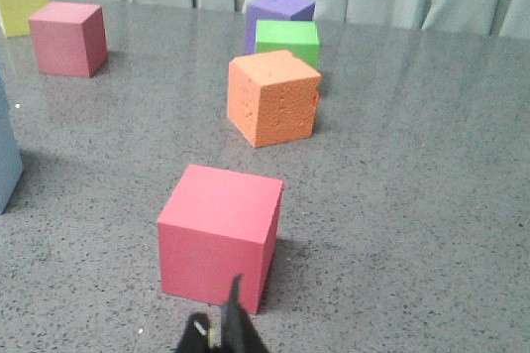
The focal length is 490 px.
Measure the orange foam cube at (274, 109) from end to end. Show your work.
True size ~ 8.5 cm
Endpoints: (274, 52), (274, 143)
Size in pixels = 143 - 52 = 91 px
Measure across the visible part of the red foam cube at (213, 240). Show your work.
True size ~ 8.1 cm
Endpoints: (203, 300), (227, 171)
Size in pixels = sqrt((227 - 203)**2 + (300 - 171)**2) = 131 px
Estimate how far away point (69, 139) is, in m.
0.450
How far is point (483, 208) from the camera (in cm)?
37.9
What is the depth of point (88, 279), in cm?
31.7
